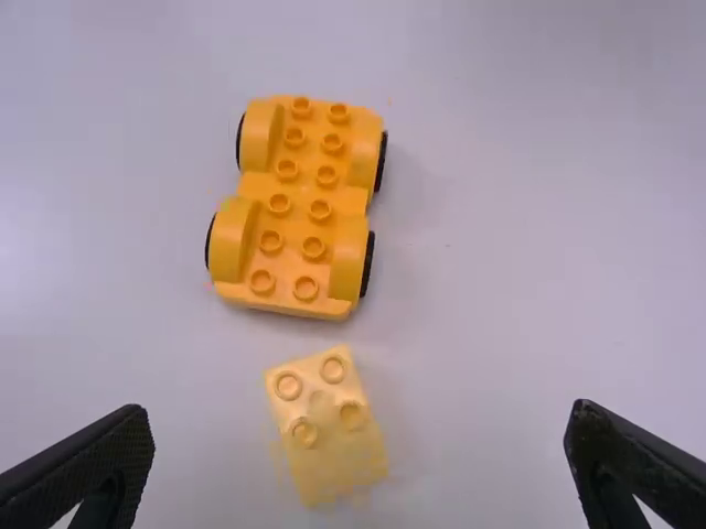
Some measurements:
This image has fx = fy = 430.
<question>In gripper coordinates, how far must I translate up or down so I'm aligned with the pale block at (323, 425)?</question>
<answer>1.6 in down</answer>
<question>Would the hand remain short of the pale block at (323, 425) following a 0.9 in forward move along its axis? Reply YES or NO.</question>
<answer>YES</answer>
